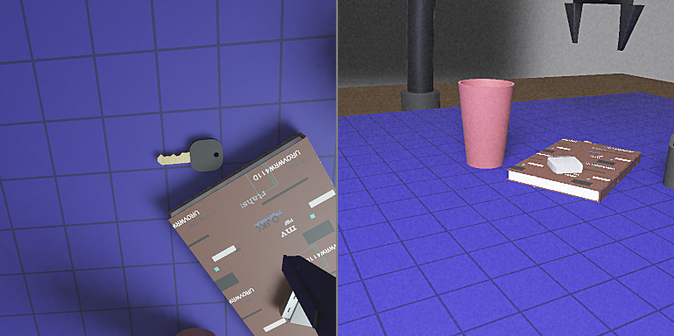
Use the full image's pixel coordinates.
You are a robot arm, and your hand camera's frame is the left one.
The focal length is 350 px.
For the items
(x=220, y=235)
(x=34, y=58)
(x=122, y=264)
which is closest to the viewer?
(x=34, y=58)

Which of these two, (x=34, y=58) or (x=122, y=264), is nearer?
(x=34, y=58)

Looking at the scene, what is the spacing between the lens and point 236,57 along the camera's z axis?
25.0 cm

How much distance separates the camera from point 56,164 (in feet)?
0.903

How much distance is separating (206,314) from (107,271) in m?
0.100

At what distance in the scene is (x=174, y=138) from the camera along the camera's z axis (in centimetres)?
26.9

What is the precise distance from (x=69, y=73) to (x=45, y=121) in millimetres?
40

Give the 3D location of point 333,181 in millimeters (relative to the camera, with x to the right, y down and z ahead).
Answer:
(132, 11, 281)

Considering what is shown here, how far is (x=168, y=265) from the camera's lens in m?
0.306

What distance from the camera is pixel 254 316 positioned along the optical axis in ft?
1.006

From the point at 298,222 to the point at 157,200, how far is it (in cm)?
11.2

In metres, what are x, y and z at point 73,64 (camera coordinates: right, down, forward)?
(-0.067, -0.074, 0.251)

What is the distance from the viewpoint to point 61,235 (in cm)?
29.6

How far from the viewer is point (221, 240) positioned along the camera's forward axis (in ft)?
0.926

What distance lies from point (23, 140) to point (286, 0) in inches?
8.41

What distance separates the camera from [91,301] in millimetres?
318

